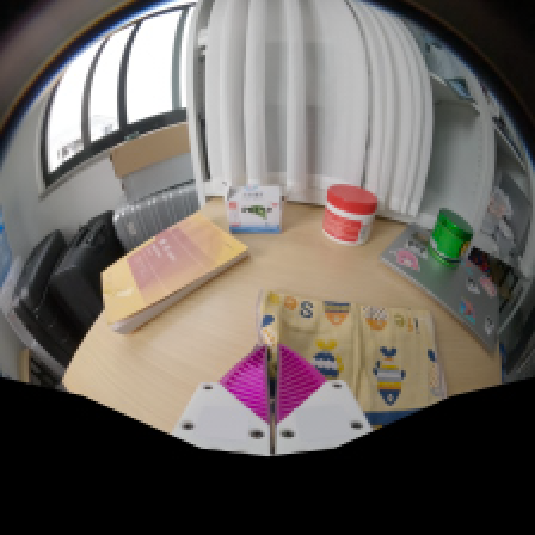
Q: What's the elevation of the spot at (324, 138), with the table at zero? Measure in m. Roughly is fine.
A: 0.17
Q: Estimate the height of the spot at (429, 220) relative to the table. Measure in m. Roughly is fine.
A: 0.04
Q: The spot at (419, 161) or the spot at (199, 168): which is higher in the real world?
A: spot at (419, 161)
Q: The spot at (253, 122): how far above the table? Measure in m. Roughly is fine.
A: 0.21
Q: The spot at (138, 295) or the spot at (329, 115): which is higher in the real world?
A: spot at (329, 115)
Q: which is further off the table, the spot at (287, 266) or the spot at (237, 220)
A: spot at (237, 220)
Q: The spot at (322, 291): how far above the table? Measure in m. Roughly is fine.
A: 0.00
